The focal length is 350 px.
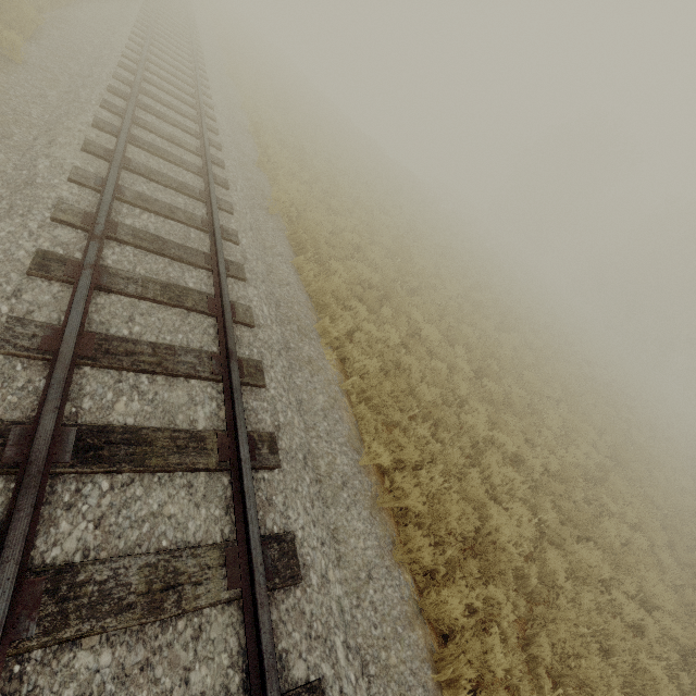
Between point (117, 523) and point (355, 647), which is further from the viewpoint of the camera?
point (355, 647)

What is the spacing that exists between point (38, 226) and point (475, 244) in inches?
1144

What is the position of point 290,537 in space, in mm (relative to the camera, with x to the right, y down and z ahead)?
(-541, 1798, 3297)

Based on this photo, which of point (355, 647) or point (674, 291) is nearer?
point (355, 647)

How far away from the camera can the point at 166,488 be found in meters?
3.02

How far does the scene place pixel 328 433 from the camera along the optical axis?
4770 millimetres

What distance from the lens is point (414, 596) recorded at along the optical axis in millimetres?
4078

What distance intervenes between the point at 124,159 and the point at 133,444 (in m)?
5.41

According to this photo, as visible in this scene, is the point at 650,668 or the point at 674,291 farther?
the point at 674,291

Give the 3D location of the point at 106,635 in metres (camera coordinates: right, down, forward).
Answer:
(-1.56, 1.85, 2.24)

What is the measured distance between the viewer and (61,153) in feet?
17.2

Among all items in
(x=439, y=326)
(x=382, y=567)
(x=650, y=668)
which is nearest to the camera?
(x=382, y=567)

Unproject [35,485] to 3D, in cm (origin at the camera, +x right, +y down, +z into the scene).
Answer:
(-211, 93, 235)

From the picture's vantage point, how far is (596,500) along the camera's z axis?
9328mm

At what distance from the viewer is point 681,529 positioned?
34.8 feet

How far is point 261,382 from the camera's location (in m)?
4.40

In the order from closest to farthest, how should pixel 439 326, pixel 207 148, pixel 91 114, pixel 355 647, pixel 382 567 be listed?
pixel 355 647
pixel 382 567
pixel 91 114
pixel 207 148
pixel 439 326

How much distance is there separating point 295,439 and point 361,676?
7.36 feet

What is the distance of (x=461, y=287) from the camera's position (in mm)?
15641

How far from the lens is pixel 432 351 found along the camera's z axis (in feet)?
31.8
